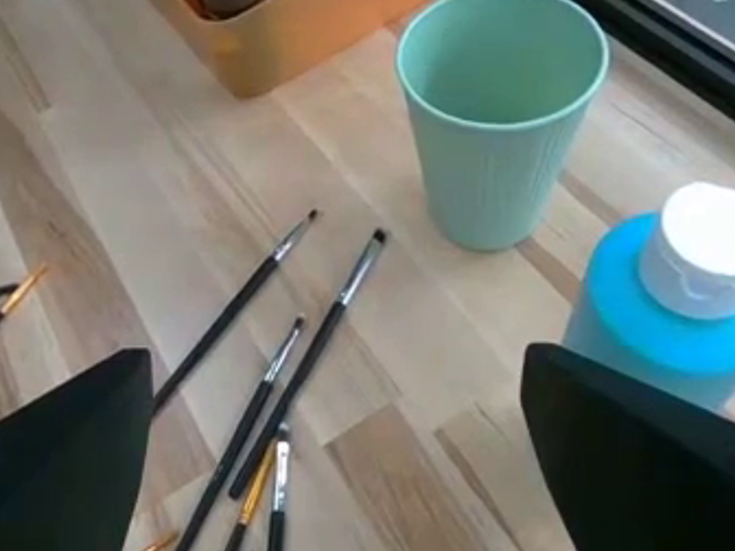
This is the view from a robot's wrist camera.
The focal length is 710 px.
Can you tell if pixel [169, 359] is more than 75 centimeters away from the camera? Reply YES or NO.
NO
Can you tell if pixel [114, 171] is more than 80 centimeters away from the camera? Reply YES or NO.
NO
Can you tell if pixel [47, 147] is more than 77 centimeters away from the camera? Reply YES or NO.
NO
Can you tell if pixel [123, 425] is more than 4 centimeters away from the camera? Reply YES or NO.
YES
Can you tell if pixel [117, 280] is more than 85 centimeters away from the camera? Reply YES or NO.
NO
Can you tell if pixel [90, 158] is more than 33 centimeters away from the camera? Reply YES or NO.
YES
